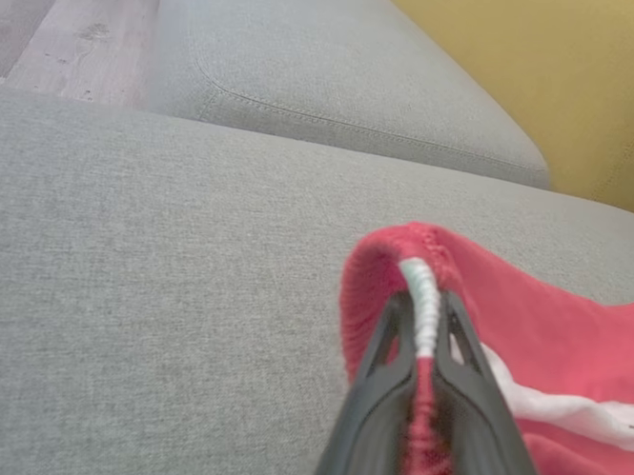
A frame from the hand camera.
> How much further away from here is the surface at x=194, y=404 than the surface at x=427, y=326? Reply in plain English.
90 mm, approximately.
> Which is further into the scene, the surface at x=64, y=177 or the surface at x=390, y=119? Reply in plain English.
My answer is the surface at x=390, y=119.
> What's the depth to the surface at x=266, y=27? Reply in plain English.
The depth is 659 mm.
